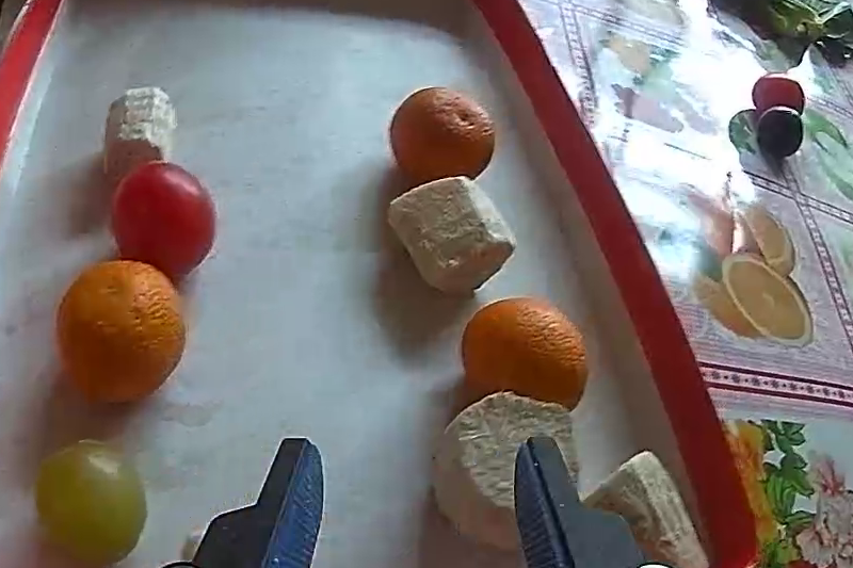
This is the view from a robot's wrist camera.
From the image, the width of the small chunk at 451,229 is estimated at 1.1 inches.
Looking at the small chunk at 451,229 and the red-rimmed tray at 286,47, what sits nearer the lens is the small chunk.
The 3D distance between the red-rimmed tray at 286,47 and the small chunk at 451,229 comes to 5.1 inches.
